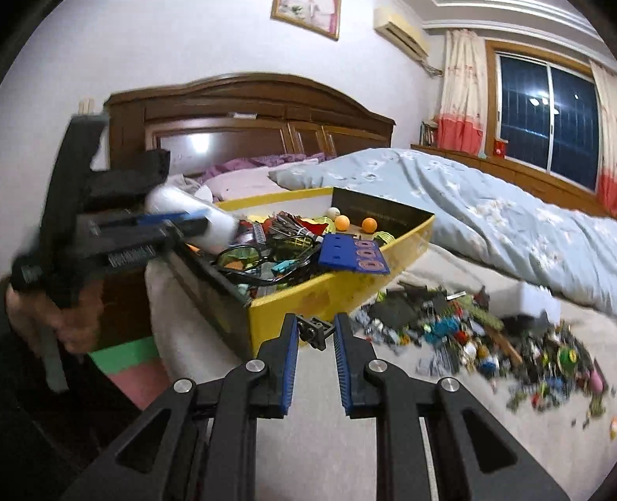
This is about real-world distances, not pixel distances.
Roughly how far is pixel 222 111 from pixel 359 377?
49.50 inches

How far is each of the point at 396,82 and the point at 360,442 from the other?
8.328 feet

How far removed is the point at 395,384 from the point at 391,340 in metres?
0.207

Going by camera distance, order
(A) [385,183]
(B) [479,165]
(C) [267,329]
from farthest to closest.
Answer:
(B) [479,165] > (A) [385,183] > (C) [267,329]

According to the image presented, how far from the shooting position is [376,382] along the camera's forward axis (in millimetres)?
70

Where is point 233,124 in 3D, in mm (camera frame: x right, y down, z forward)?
(-370, -614, 1016)

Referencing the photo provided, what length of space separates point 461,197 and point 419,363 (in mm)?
624

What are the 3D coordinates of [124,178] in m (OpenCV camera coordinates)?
(-0.579, -0.230, 0.565)

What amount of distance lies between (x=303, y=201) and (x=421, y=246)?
0.320 m

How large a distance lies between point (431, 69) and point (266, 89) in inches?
89.26

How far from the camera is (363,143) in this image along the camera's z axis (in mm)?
1627

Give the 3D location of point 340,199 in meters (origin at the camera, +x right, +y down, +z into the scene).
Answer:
(0.093, -0.149, 0.685)

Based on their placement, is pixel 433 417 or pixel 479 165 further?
pixel 479 165

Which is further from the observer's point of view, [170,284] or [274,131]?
[274,131]

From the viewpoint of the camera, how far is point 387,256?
0.320 meters

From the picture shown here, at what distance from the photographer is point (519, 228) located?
462 millimetres

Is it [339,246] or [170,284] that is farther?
[170,284]

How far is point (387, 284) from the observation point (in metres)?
0.384

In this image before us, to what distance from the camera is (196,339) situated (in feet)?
0.819

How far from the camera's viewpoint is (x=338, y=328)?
0.343ft

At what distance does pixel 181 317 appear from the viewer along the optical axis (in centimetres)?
28.2

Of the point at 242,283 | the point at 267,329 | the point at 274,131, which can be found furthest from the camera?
the point at 274,131

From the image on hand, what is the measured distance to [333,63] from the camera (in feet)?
4.310
